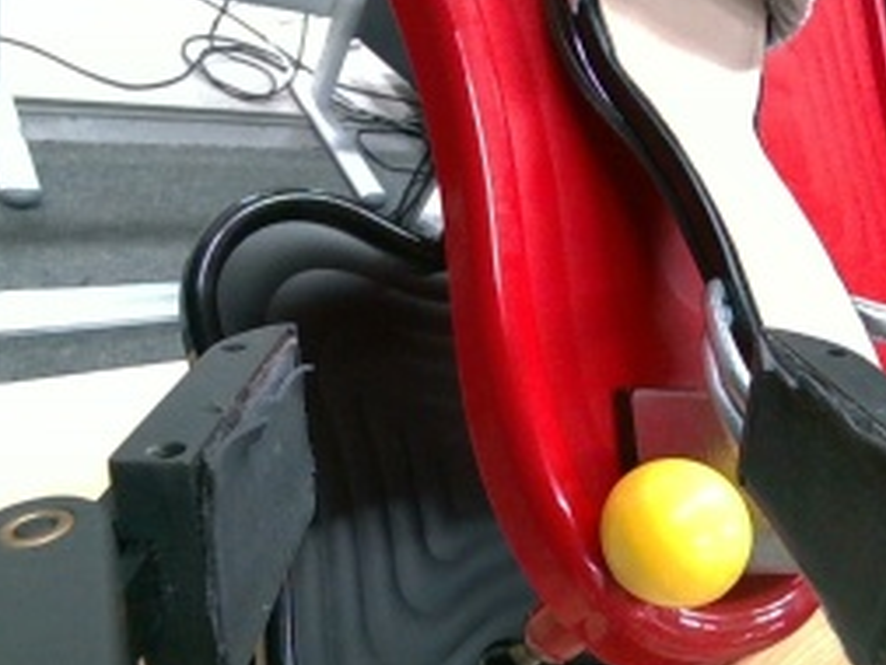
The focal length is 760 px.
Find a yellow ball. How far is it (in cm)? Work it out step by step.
Position in the image: (677, 526)
Endpoints: (604, 533), (751, 533)
Apparent span = 751 - 604 = 147 px
Real span ~ 3.0 cm
Distance from the camera = focal length * real span / apparent span = 760 * 3.0 / 147 = 15.5 cm
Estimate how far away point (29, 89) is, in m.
1.569
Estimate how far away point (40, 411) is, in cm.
48.0
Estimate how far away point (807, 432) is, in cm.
9.0
